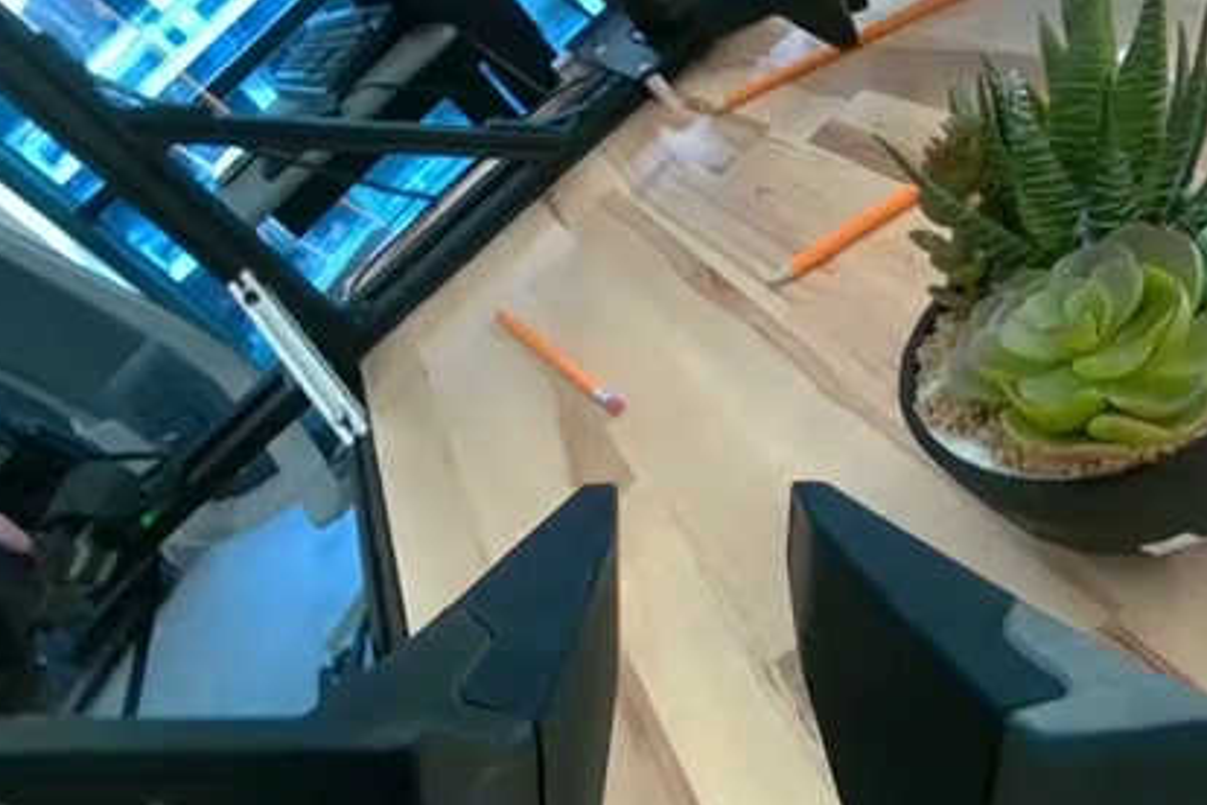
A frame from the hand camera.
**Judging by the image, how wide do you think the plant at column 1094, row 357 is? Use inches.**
I'd put it at 2.4 inches.

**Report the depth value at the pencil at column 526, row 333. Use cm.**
57.4 centimetres from the camera.

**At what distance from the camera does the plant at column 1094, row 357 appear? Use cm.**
I'd estimate 21.6 centimetres.

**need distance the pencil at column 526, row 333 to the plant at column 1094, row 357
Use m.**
approx 0.395 metres

